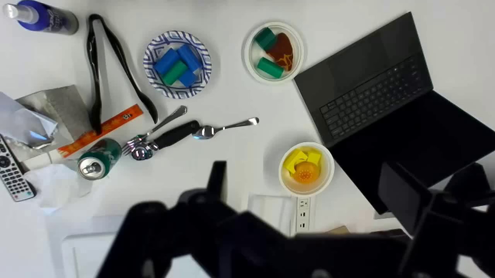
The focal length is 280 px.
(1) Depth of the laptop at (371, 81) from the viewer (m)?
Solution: about 0.769 meters
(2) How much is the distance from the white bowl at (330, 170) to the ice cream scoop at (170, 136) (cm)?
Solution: about 43.9 centimeters
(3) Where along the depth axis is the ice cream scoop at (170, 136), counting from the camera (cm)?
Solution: about 70.5 centimeters
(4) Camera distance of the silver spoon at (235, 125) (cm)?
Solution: about 74.4 centimeters
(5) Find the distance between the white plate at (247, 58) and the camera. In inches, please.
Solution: about 27.1 inches
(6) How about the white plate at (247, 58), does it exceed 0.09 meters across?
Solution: yes
